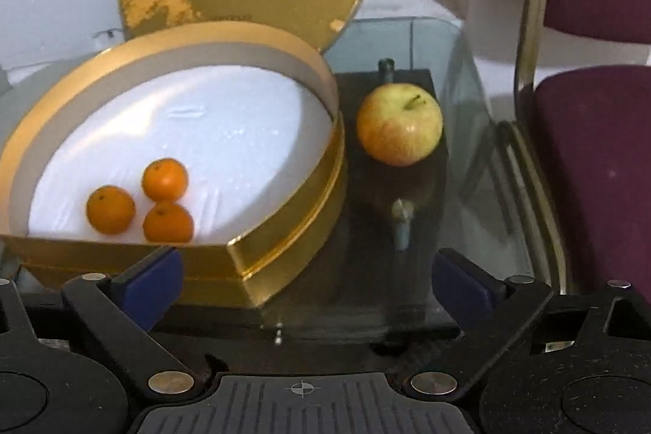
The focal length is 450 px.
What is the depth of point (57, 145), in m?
0.487
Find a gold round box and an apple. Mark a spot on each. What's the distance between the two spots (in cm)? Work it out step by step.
Gold round box: pixel (279, 248), depth ~ 32.3 cm
Apple: pixel (399, 124), depth ~ 37.9 cm
Offset in the image plane ~ 13.6 cm
Depth offset = 37.9 - 32.3 = 5.6 cm
Straight-line distance = sqrt(offset in the image plane**2 + depth offset**2) = sqrt(13.6**2 + 5.6**2) = 14.7 cm
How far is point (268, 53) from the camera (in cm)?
50.6
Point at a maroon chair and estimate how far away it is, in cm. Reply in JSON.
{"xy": [644, 75], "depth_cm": 47.2}
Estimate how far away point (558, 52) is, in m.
0.536
